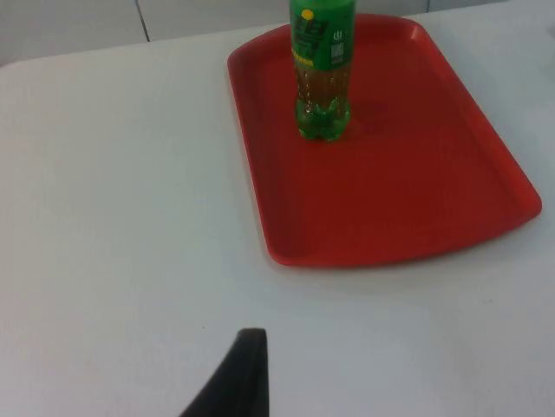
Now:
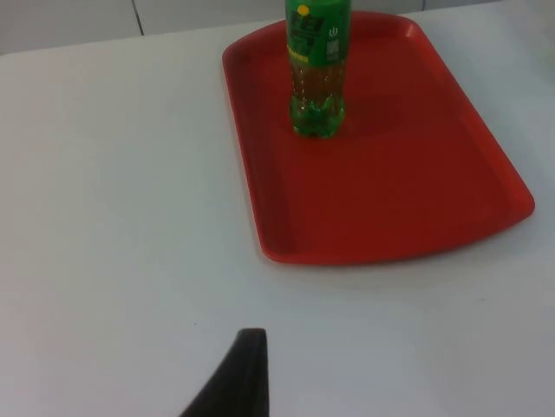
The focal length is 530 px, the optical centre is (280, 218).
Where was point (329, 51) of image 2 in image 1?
[334, 55]
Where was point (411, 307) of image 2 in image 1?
[418, 309]
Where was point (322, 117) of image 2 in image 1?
[327, 120]
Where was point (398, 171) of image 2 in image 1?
[404, 173]
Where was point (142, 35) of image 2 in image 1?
[148, 41]
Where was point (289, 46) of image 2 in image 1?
[293, 50]
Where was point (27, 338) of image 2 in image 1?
[36, 342]
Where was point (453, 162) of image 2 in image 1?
[459, 163]
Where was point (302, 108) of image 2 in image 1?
[307, 111]
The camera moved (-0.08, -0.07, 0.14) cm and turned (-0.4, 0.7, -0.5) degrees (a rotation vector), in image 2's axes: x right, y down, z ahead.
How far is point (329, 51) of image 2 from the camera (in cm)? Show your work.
In image 1: (334, 55)
Lens distortion: small
With the camera's turn undone = (334, 55) rotated by (0.4, -0.7, 0.5) degrees = (329, 52)
Shift in y = 52 - 51 = 1 px, too small to triangulate
Estimated depth ~ 48.8 cm
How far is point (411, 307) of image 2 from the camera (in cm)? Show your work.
In image 1: (418, 309)
Lens distortion: small
With the camera's turn undone = (418, 309) rotated by (0.4, -0.7, 0.5) degrees = (410, 306)
Shift in x = 410 - 411 = -1 px, too small to triangulate
Estimated depth ~ 44.3 cm
